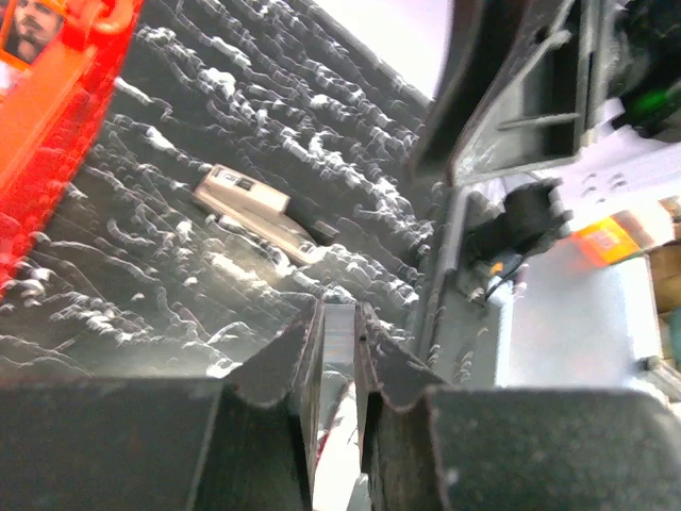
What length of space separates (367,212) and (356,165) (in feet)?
0.234

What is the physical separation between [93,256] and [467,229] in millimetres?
496

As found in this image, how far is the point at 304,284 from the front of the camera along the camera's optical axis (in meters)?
0.461

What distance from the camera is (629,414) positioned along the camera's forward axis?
1.26 inches

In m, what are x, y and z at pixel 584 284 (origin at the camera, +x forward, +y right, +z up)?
(0.798, 0.471, -0.049)

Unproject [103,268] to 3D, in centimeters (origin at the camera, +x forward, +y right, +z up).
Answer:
(35.7, -20.7, -0.8)

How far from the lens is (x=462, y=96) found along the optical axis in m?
0.222

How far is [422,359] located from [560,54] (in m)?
0.386

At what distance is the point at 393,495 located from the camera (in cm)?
6.2

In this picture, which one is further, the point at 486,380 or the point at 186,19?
the point at 486,380

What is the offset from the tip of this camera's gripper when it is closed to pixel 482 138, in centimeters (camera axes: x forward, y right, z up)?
(4.7, 6.9, 7.6)

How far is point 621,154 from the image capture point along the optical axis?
49.1cm

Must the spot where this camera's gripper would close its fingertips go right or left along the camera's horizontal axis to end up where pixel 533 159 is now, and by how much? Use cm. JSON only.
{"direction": "right", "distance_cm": 10.4}

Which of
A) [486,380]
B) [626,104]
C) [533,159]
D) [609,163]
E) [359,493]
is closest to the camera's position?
[533,159]

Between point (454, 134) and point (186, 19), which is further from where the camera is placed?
point (186, 19)

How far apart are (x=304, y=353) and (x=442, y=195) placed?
23.37 inches

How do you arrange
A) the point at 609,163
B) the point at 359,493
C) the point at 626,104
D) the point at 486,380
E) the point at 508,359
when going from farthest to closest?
the point at 508,359, the point at 486,380, the point at 609,163, the point at 359,493, the point at 626,104

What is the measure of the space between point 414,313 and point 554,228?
203 millimetres

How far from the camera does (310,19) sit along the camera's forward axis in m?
0.629

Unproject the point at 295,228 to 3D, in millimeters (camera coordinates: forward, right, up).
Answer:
(478, -54, 36)

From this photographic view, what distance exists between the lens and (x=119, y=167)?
395 millimetres

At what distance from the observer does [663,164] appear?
1.513 ft

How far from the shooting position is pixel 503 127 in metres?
0.200

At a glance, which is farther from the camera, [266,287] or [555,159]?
[266,287]

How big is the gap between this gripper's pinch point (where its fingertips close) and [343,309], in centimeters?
0.3

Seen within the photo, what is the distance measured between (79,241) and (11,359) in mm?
105

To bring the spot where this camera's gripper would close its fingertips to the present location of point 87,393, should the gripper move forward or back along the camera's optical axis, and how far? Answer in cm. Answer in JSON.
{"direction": "back", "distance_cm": 11.6}
